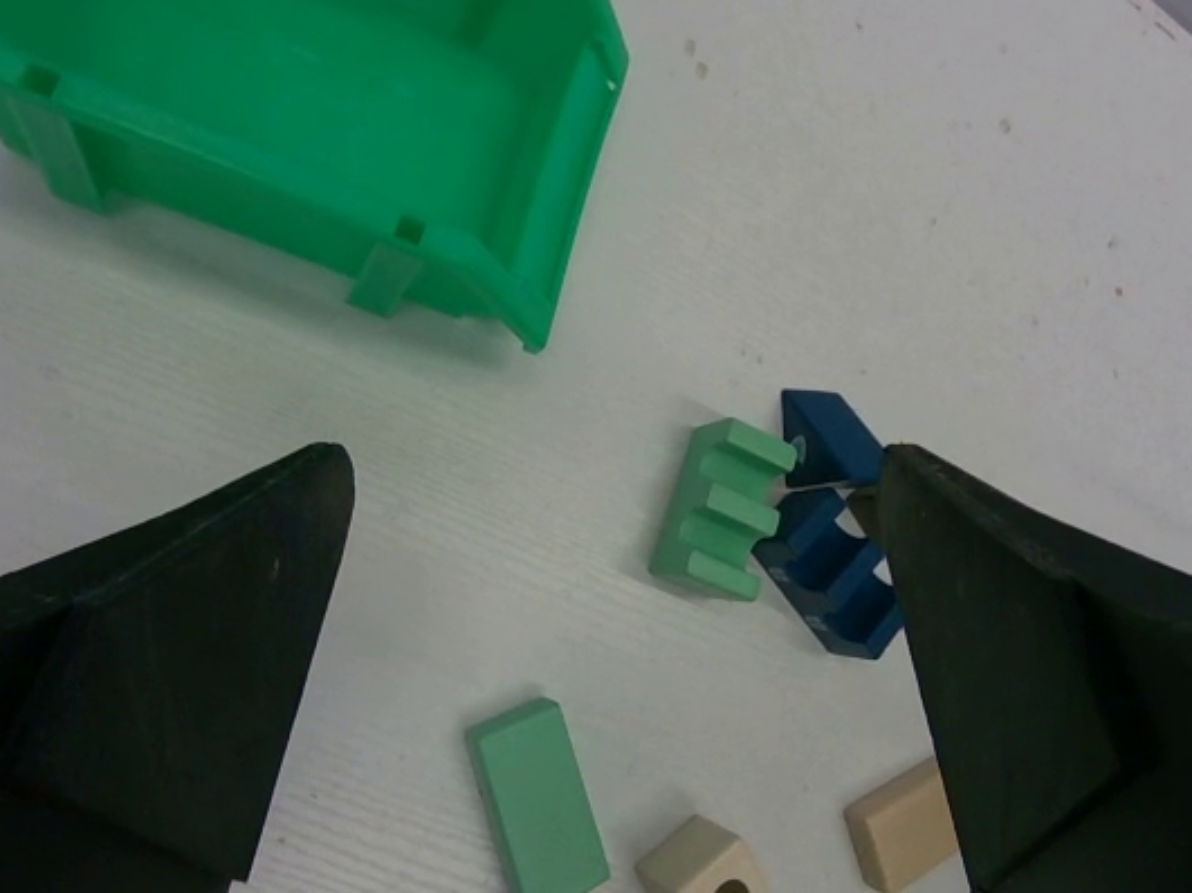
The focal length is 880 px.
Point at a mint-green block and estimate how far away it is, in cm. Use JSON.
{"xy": [533, 786], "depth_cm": 27.6}
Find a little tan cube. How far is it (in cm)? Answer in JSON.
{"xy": [701, 858], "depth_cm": 28.4}
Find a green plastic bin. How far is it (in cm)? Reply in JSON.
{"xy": [304, 34], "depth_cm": 30.7}
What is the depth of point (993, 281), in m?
0.431
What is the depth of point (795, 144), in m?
0.394
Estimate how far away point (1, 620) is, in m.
0.076
